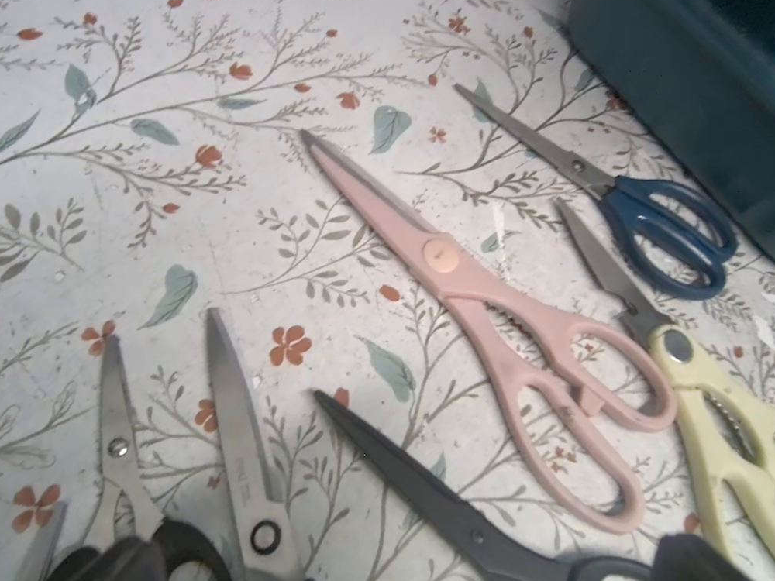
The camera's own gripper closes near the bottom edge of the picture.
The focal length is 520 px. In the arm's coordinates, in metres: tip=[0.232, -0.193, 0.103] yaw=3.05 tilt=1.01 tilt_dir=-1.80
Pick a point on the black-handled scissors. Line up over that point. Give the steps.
Black-handled scissors: at (518, 572)
Going straight down, the gripper lands at: (345, 574)
Error right in the picture ≈ 0.060 m
Error up in the picture ≈ 0.001 m
Picture right, in the arm's axes = (cos(yaw), sin(yaw)) = (cos(3.05), sin(3.05)) = (-0.996, 0.091)
Picture up, in the arm's axes = (-sin(yaw), cos(yaw)) = (-0.091, -0.996)
Move = error right × picture right + error up × picture up = 0.060 × (-0.996, 0.091) + 0.001 × (-0.091, -0.996) = (-0.060, 0.004) m
New position = tip + move = (0.232, -0.193) + (-0.060, 0.004) = (0.172, -0.189) m
Length of the move = √((-0.060)² + 0.004²) = 0.060 m
Lined up before moving (within 0.02 m)? 0.060 ≥ 0.02, so no
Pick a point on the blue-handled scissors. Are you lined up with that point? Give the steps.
Blue-handled scissors: at (636, 214)
Going straight down, the gripper lands at: (345, 574)
Error right in the picture ≈ 0.143 m
Error up in the picture ≈ 0.152 m
Picture right, in the arm's axes = (cos(yaw), sin(yaw)) = (cos(3.05), sin(3.05)) = (-0.996, 0.091)
Picture up, in the arm's axes = (-sin(yaw), cos(yaw)) = (-0.091, -0.996)
Move = error right × picture right + error up × picture up = 0.143 × (-0.996, 0.091) + 0.152 × (-0.091, -0.996) = (-0.156, -0.138) m
New position = tip + move = (0.232, -0.193) + (-0.156, -0.138) = (0.076, -0.331) m
Length of the move = √((-0.156)² + (-0.138)²) = 0.208 m
Lined up (within 0.02 m)? 0.208 ≥ 0.02, so no
